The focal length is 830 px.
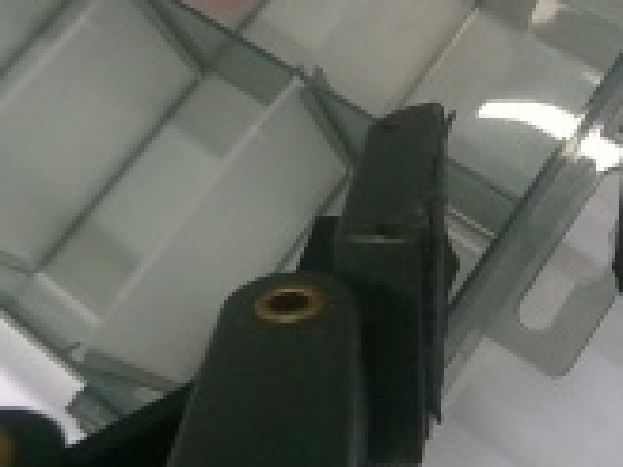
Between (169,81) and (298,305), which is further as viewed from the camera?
(169,81)

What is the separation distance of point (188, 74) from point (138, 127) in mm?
17

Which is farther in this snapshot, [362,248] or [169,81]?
[169,81]

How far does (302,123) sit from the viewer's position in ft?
0.533

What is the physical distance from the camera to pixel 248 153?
0.155 meters

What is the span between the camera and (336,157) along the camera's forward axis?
18.1 centimetres

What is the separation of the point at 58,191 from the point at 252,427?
14.7 centimetres

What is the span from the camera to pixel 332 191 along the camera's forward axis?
0.189 meters

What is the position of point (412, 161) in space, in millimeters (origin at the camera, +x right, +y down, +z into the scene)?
(10, -7, 85)

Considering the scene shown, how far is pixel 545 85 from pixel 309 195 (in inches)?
2.35

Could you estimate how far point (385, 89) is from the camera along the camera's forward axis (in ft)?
0.603

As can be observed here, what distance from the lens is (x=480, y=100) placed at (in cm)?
18.7

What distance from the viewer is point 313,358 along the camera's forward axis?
67mm

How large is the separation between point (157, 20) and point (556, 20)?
0.091m

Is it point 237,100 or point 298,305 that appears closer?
point 298,305

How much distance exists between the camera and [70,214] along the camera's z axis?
204 millimetres

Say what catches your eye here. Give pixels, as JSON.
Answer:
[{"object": "wall", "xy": [579, 214]}]

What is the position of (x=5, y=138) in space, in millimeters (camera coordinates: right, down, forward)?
(-59, -19, 176)
